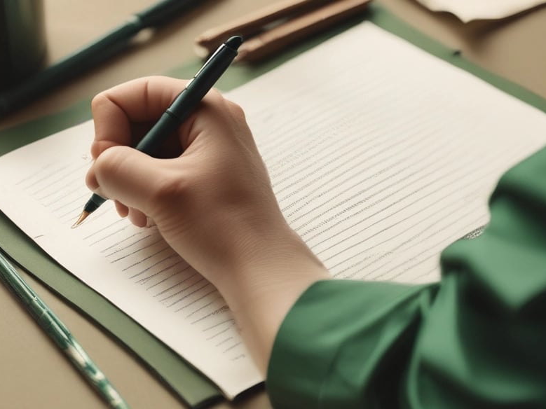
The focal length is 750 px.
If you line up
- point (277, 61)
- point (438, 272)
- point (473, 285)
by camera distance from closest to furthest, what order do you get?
1. point (473, 285)
2. point (438, 272)
3. point (277, 61)

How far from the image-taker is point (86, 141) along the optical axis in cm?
69

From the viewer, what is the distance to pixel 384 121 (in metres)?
0.74

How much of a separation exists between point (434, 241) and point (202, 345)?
0.22m

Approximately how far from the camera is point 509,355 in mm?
415

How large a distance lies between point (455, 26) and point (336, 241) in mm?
365

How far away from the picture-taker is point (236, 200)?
0.56 meters

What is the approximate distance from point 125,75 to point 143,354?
0.34 m

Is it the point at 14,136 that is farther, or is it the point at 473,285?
the point at 14,136

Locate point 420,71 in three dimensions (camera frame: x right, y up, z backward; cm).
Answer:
(15, 14, -79)

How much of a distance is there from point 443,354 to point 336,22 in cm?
51

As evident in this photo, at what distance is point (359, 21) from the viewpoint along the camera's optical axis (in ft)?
2.80

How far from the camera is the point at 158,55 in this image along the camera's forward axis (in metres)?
0.80

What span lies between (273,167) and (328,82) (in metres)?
0.14

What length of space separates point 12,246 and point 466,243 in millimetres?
354

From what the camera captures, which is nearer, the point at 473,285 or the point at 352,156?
the point at 473,285

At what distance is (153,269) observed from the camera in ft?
1.92

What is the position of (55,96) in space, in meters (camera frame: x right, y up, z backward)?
(-0.22, 0.11, -0.74)

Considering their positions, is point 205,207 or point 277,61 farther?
point 277,61

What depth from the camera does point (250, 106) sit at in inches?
29.1

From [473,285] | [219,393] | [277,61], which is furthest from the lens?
[277,61]

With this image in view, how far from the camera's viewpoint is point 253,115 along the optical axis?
729 millimetres

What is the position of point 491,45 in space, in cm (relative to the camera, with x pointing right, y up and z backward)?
(24, 17, -83)
